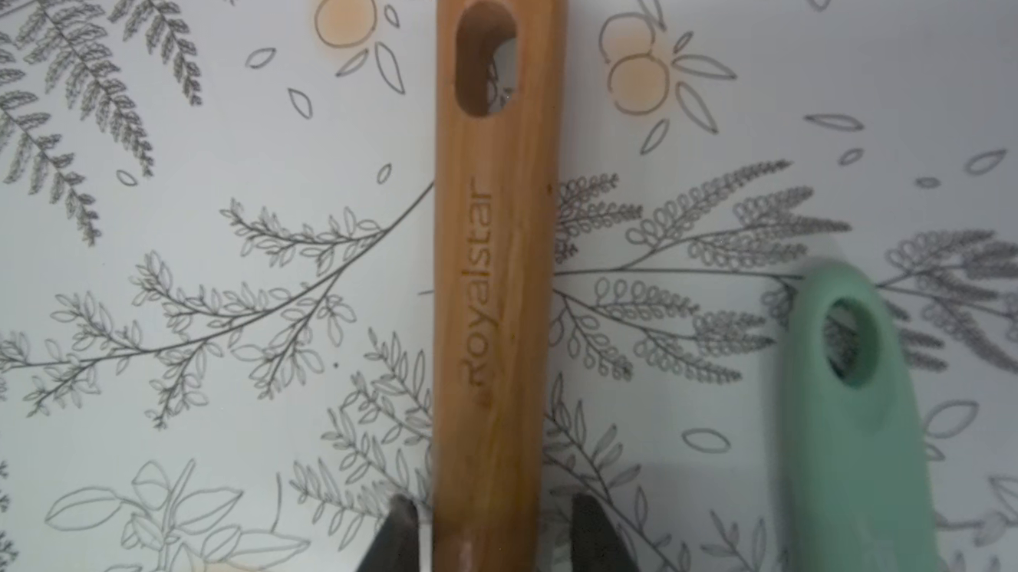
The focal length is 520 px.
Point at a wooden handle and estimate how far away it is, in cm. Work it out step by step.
Pixel: (497, 246)
Edges: (433, 312), (549, 314)
Size in pixels = √((549 - 433)² + (314 - 312)²) = 116 px
Real size ≈ 1.9 cm
Depth = focal length × real size / size in pixels = 520 × 1.9 / 116 = 8.5 cm
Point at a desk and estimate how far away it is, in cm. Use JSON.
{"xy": [64, 166], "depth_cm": 11.3}
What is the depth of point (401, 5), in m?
0.100
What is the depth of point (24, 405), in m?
0.116
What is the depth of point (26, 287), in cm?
11.5
